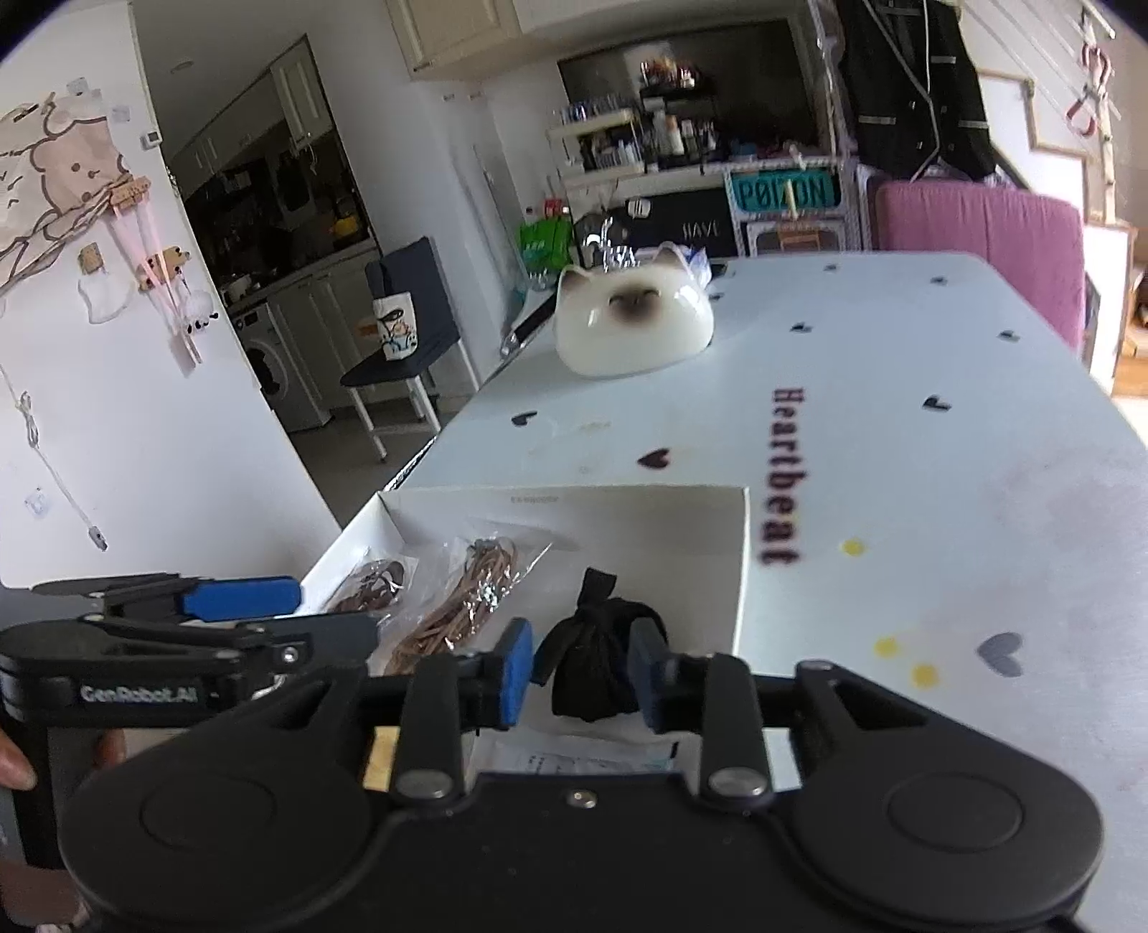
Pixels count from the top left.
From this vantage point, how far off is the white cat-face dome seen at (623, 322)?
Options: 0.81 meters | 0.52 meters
0.52 meters
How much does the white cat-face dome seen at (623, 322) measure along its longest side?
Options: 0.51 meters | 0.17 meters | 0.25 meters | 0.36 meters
0.17 meters
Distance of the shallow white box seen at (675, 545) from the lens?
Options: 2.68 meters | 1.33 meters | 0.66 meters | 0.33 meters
0.33 meters
